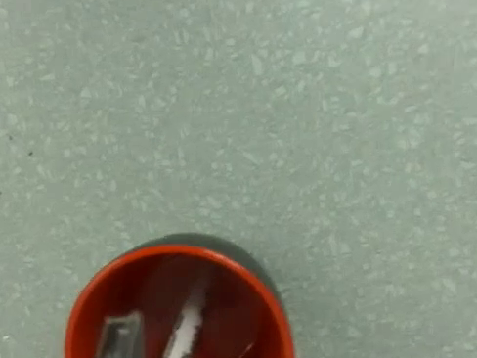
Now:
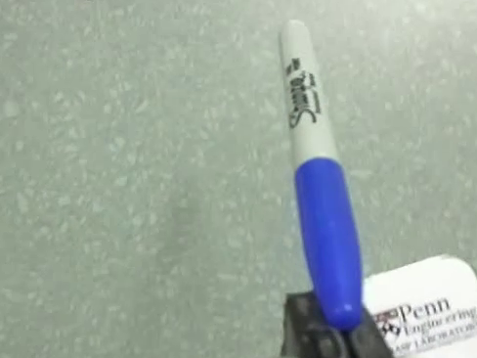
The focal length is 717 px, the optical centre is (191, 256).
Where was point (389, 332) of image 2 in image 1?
out of view
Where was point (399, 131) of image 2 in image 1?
out of view
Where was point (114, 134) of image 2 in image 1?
out of view
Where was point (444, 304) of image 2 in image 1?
out of view
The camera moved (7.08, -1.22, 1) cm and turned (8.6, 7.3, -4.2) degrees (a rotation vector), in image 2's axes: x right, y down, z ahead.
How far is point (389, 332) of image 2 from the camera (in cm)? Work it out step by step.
In image 1: out of view, so can't triangulate
Depth ≈ 31.9 cm
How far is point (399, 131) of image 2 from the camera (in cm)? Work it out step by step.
In image 1: out of view, so can't triangulate
Depth ≈ 33.2 cm
